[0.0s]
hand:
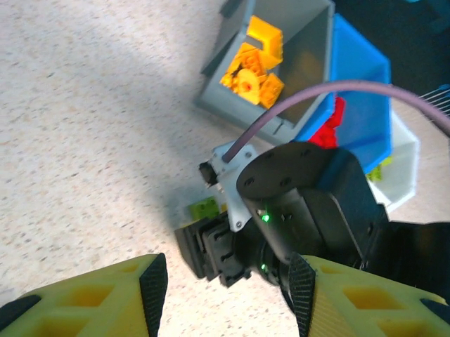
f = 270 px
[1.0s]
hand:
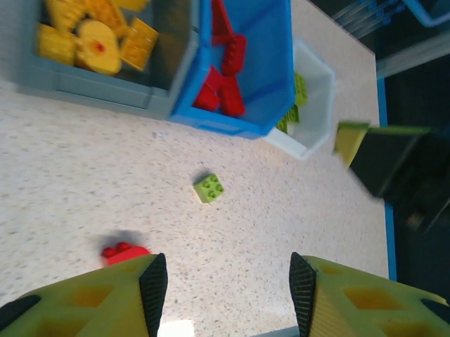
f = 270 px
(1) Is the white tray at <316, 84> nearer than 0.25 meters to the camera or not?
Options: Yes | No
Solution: No
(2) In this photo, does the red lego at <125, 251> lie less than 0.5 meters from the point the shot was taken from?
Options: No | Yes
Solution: Yes
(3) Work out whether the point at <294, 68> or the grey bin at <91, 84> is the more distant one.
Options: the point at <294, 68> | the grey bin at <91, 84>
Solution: the point at <294, 68>
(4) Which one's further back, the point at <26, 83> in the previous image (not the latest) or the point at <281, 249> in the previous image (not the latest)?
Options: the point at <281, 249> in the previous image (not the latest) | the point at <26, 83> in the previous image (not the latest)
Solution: the point at <26, 83> in the previous image (not the latest)
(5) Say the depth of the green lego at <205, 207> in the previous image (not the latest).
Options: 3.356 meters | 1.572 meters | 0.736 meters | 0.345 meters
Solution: 0.345 meters
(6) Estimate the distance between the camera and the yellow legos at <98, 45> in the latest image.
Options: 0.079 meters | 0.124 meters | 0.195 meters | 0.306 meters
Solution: 0.306 meters
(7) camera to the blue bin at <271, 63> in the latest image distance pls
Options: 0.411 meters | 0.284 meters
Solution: 0.411 meters
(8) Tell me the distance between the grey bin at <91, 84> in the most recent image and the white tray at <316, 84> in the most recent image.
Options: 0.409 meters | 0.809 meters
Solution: 0.409 meters
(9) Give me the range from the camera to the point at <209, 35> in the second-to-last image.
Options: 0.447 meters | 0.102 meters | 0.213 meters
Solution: 0.447 meters
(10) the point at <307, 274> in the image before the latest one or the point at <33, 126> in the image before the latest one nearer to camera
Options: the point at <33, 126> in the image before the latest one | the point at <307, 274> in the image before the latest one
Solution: the point at <307, 274> in the image before the latest one
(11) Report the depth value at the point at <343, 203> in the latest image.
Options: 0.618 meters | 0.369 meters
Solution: 0.618 meters
